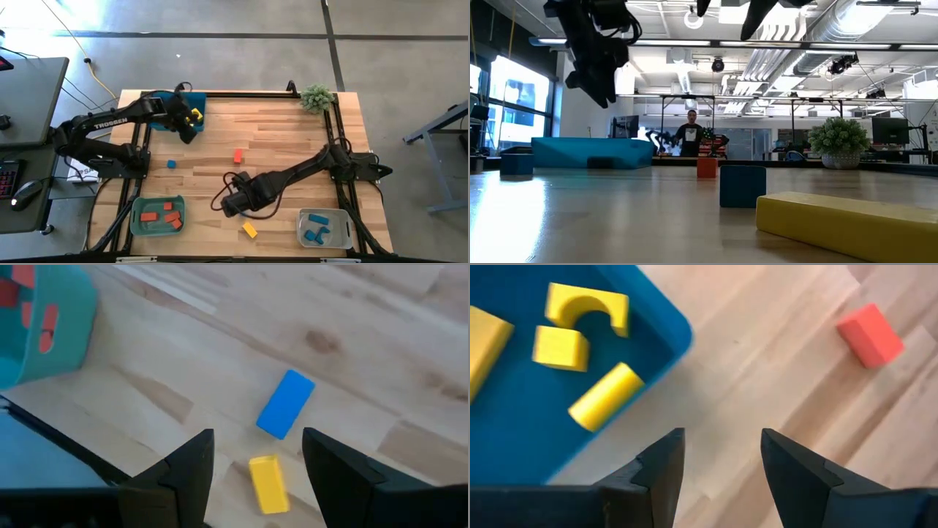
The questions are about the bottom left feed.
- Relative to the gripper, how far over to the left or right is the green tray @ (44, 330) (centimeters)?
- Estimate: 19.2cm left.
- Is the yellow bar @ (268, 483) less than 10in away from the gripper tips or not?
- Yep.
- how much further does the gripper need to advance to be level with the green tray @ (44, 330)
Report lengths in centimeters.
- 13.0cm in the pointing direction.
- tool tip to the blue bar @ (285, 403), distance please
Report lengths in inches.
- Around 5.0in, I'd say.
